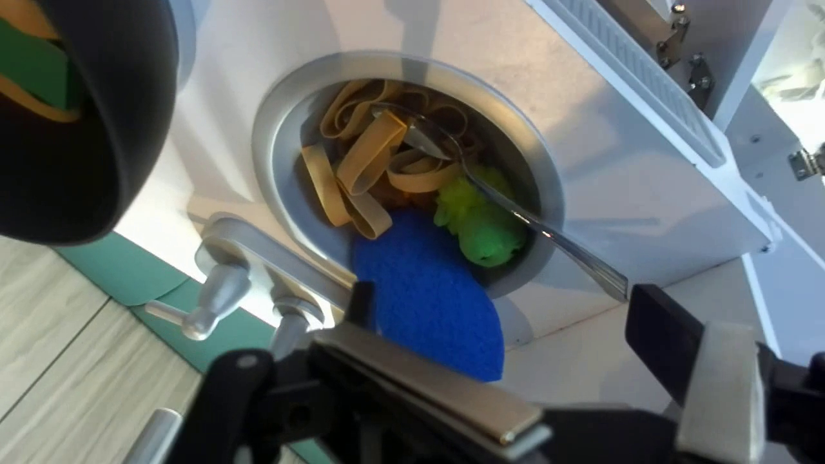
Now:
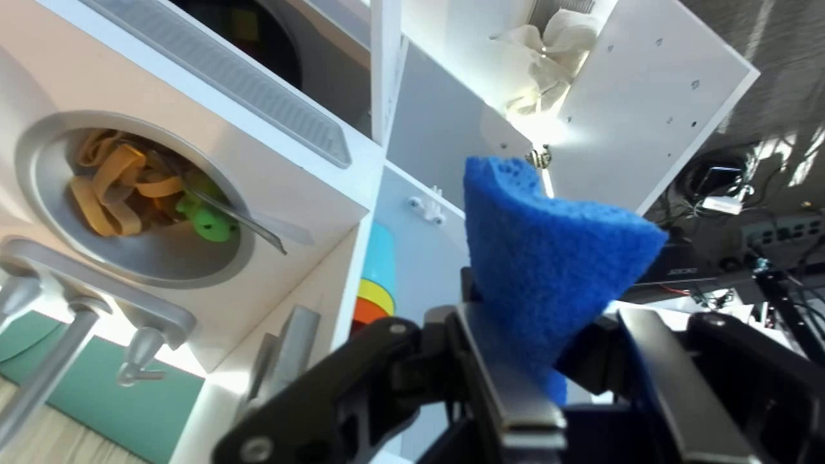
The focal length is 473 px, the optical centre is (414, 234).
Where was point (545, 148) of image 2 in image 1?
[821, 148]
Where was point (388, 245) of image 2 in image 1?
hidden
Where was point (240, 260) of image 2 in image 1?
[510, 280]
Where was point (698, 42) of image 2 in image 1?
out of view
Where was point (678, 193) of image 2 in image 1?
out of view
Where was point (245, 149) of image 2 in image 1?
[610, 126]
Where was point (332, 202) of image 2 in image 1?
[711, 220]
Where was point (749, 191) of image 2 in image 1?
out of view
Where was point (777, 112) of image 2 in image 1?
out of view
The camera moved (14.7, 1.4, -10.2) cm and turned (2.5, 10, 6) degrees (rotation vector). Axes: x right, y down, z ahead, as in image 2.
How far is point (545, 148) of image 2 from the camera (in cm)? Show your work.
Match in image 1: (821, 148)
Lens distortion: small
Without the rotation = (821, 148) rotated by (-2.5, -10, -6) degrees = (684, 145)
Disparity in x = 684 - 545 = 139 px
Pixels from centre = 684 - 414 = 270 px
Depth = (focal length * move right - pixels from centre * move ahead) / disparity = (473 * 14.7 - 270 * (-10.2)) / 139 = (6953.1 - (-2754)) / 139 = 9707.1 / 139 = 69.8 cm
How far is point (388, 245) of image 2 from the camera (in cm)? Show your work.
Match in image 1: hidden, so can't triangulate
Estimated depth ~ 44.5 cm
